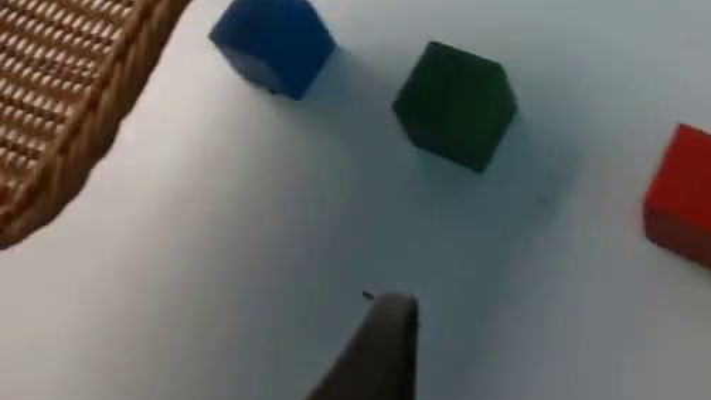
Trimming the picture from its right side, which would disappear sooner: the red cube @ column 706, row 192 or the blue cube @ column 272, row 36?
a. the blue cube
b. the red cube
b.
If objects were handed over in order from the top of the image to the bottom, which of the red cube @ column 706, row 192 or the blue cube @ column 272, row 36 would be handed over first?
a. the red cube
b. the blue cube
b.
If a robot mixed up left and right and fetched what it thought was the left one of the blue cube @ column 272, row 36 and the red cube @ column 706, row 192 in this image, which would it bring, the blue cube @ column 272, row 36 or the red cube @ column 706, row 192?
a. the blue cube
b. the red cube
b.
